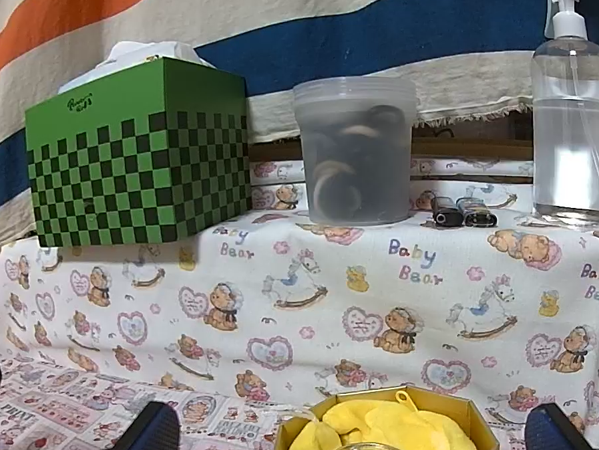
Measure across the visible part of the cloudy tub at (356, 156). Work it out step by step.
Physical span ~ 7.8 cm
Opposite edges: (302, 154), (410, 148)
Span in pixels = sqrt((410 - 302)**2 + (154 - 148)**2) = 108 px
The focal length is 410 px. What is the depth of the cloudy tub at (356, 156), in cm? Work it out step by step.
Distance = focal length * physical span / span in pixels = 410 * 7.8 / 108 = 29.6 cm
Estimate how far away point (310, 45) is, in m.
0.322
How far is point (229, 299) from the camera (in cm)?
29.7
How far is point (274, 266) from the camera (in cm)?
28.5
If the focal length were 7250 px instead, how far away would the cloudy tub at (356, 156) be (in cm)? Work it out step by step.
Distance = focal length * physical span / span in pixels = 7250 * 7.8 / 108 = 523.6 cm
